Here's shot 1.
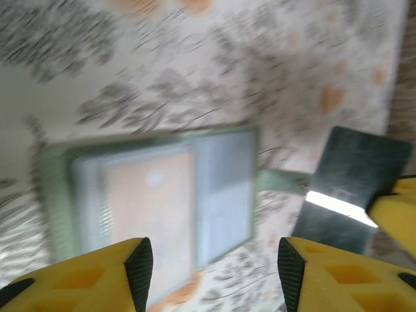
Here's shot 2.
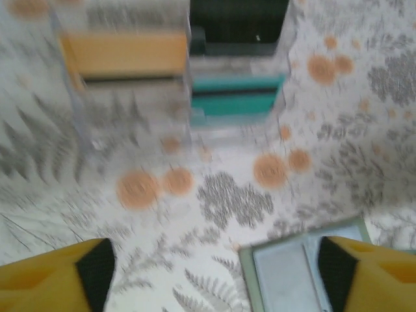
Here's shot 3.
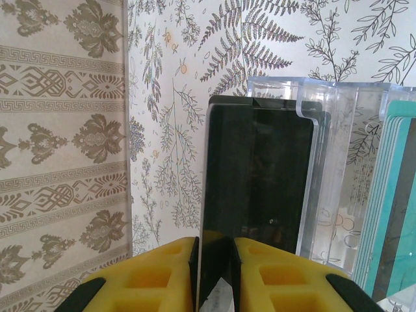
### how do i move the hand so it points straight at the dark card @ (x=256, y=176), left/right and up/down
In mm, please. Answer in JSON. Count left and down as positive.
{"left_mm": -18, "down_mm": -16}

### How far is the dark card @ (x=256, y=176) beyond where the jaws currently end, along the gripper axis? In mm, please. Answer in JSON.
{"estimate_mm": 26}

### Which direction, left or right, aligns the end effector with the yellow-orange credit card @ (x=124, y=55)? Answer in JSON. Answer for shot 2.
{"estimate": "left"}

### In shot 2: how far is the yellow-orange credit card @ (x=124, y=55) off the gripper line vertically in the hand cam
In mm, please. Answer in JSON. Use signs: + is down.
{"down_mm": -56}

